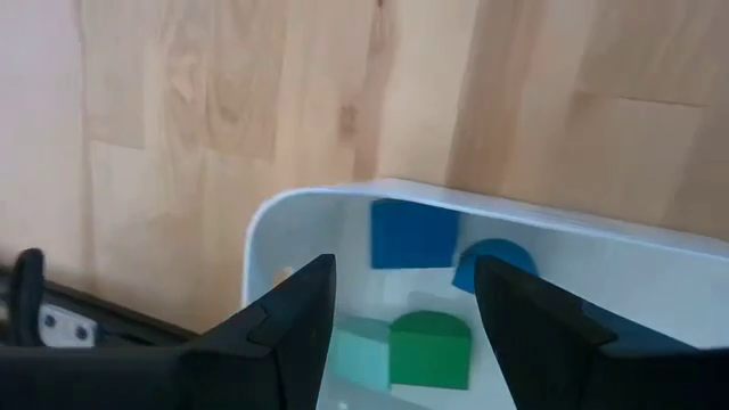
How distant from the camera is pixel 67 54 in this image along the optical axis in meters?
0.23

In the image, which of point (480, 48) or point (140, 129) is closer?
point (480, 48)

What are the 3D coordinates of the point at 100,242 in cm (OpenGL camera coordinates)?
(-19.1, -2.4, -26.2)

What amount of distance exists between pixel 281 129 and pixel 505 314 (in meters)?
0.16

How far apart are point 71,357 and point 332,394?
194 mm

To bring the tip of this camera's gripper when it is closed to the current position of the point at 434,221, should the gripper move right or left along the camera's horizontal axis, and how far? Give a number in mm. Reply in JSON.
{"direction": "right", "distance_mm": 20}

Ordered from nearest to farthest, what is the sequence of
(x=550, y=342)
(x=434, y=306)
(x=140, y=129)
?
(x=550, y=342) → (x=434, y=306) → (x=140, y=129)

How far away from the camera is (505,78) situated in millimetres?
162

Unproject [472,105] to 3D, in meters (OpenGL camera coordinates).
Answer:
(0.048, 0.048, -0.169)

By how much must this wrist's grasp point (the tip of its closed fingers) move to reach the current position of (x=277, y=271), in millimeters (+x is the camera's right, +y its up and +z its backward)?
(-45, -6, -35)

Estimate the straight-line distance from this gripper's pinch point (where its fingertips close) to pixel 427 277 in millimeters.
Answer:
88

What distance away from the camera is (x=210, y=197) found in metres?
0.23

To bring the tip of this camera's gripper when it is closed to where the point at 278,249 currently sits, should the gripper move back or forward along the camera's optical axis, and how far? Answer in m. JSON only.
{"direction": "forward", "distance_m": 0.031}

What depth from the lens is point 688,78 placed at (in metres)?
0.14

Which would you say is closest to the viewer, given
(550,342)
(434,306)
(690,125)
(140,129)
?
(550,342)

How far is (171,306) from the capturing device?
0.839ft

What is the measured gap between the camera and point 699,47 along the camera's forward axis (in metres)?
0.14

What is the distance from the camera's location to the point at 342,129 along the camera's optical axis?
19.0 centimetres

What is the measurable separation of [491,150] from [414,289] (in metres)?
0.08

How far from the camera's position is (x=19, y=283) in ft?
0.74

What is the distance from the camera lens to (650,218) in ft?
0.52

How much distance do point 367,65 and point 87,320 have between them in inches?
9.85

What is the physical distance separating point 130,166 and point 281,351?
231mm

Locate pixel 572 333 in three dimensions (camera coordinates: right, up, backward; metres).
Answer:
(0.034, -0.021, -0.061)

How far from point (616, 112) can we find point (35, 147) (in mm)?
357

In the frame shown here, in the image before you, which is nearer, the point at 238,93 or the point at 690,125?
the point at 690,125
